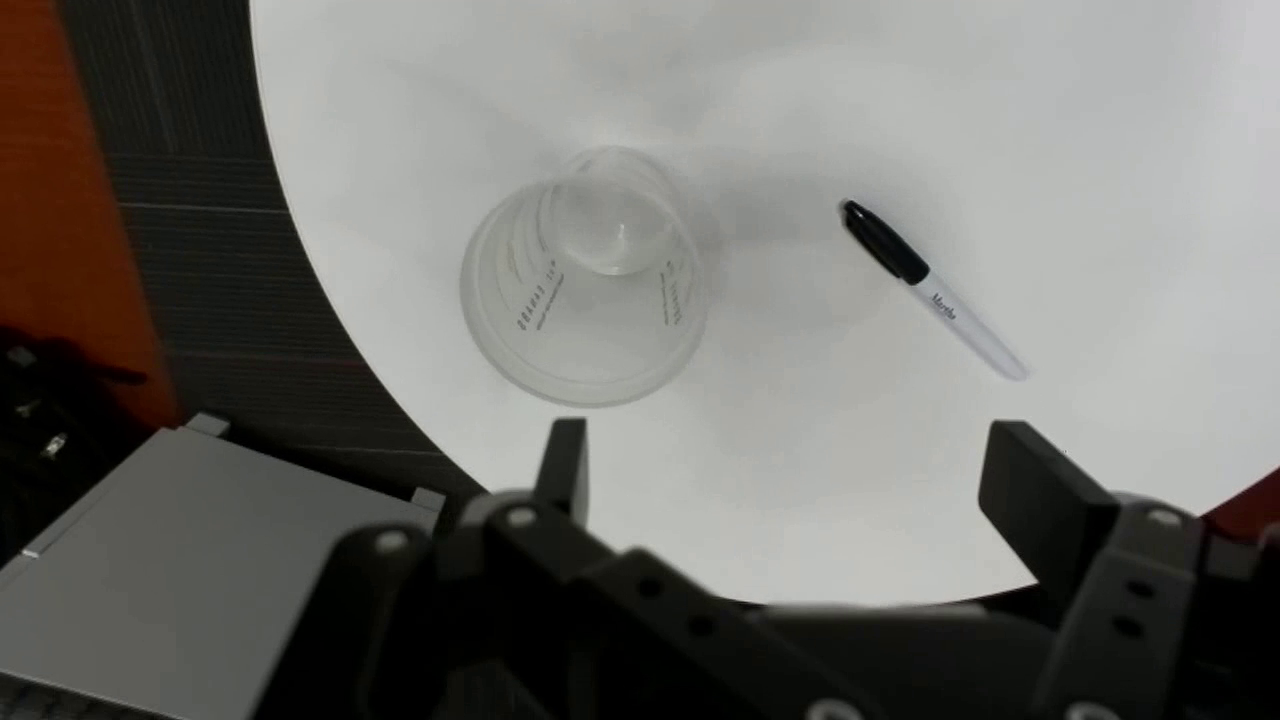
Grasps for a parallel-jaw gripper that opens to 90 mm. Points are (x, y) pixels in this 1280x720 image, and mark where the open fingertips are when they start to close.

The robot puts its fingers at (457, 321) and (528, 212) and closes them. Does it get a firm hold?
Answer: No

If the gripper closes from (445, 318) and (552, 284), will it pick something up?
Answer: Yes

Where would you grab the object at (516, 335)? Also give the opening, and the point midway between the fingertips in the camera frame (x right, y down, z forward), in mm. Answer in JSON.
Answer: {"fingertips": [[596, 306], [613, 413]], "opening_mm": 52, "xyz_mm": [-17, 0, 315]}

